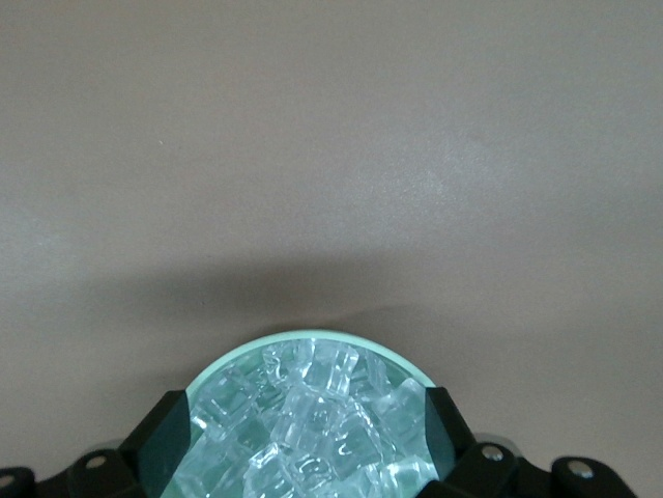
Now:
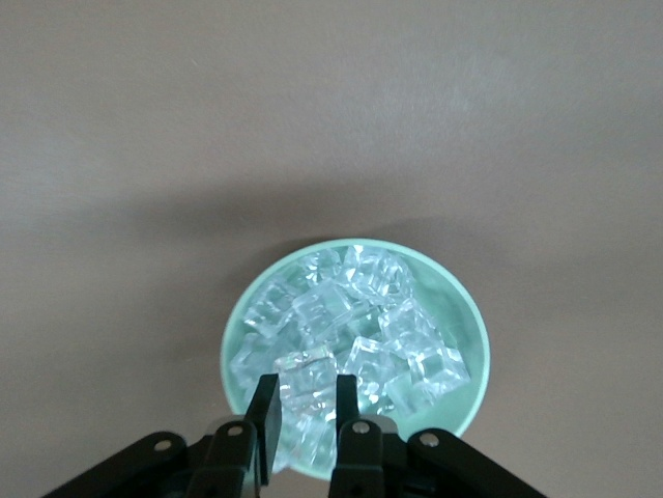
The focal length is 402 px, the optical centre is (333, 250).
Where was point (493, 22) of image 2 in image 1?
[464, 108]
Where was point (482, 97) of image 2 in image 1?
[456, 180]
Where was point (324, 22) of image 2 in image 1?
[293, 106]
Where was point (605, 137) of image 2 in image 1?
[590, 222]
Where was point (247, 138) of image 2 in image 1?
[210, 218]
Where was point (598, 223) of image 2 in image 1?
[592, 314]
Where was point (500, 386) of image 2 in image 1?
out of view
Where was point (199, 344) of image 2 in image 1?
hidden
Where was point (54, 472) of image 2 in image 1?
out of view
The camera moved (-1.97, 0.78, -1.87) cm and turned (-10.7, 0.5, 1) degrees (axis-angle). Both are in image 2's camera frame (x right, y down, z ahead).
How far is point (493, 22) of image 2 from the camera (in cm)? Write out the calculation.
Match in image 1: (464, 108)
Lens distortion: small
Without the rotation = (464, 108) rotated by (10.7, -0.5, -1) degrees = (468, 14)
Shift in x = 468 - 493 = -25 px
Pixels from centre = 468 - 333 = 135 px
Depth = (focal length · move right - pixels from centre · move ahead) / shift = (402 · (-1.97) - 135 · (-1.87)) / (-25) = (-791.94 - (-252.45)) / (-25) = -539.49 / (-25) = 21.6 cm
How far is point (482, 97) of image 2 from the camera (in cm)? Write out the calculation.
Match in image 1: (456, 180)
Lens distortion: small
Without the rotation = (456, 180) rotated by (10.7, -0.5, -1) degrees = (457, 97)
Shift in x = 457 - 482 = -25 px
Pixels from centre = 457 - 333 = 124 px
Depth = (focal length · move right - pixels from centre · move ahead) / shift = (402 · (-1.97) - 124 · (-1.87)) / (-25) = (-791.94 - (-231.88)) / (-25) = -560.06 / (-25) = 22.4 cm
